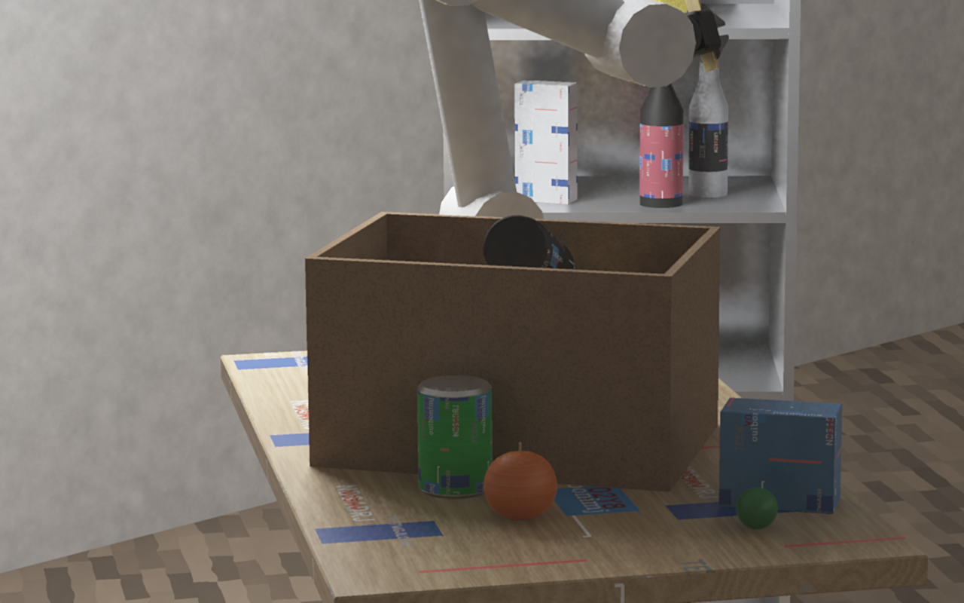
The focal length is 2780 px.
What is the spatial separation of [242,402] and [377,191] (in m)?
2.599

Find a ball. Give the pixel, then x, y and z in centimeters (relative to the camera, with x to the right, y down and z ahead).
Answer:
[757,508], at (26.1, 19.6, 262.9)

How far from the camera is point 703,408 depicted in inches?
115.42

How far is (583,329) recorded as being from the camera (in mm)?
2762

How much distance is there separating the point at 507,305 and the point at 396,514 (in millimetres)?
242

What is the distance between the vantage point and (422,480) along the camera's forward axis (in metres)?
2.768

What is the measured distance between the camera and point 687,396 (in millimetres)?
2842

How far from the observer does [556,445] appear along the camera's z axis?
2796 millimetres

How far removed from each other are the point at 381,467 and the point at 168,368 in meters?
2.606

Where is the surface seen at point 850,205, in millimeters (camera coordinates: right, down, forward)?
(901, -235, 6780)

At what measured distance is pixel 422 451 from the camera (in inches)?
108.65

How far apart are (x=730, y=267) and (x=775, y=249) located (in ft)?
0.455

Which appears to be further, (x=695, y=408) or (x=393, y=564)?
(x=695, y=408)

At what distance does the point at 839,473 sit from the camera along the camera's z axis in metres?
2.730

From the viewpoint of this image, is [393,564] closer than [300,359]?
Yes

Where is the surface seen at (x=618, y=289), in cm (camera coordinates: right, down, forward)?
(13.5, -1.2, 274.4)

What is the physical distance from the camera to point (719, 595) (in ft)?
8.316
